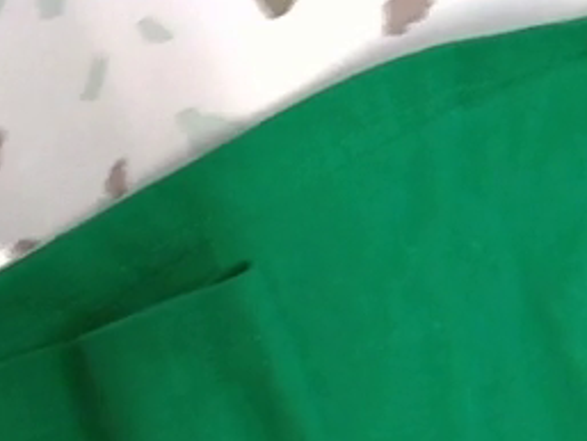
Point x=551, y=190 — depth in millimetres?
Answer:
~263 mm.
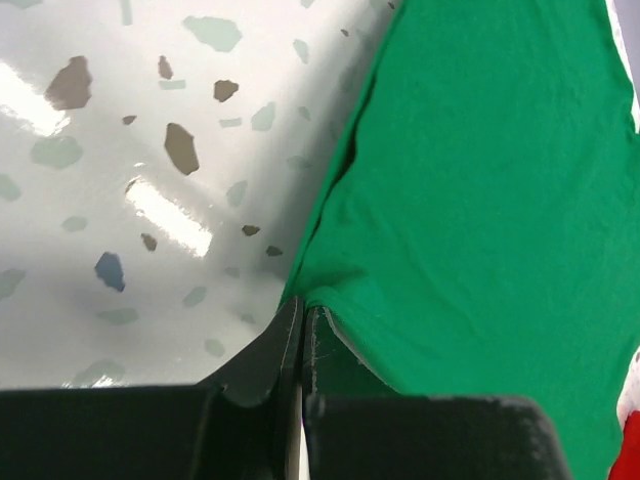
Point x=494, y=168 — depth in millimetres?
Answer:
~296 mm.
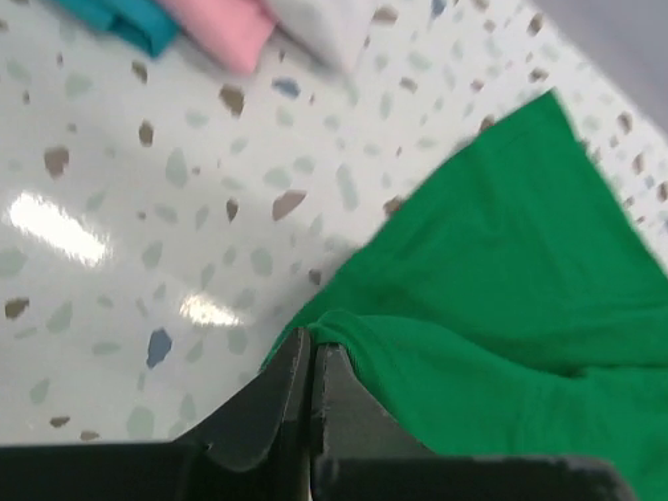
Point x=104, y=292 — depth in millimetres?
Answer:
~283 mm.
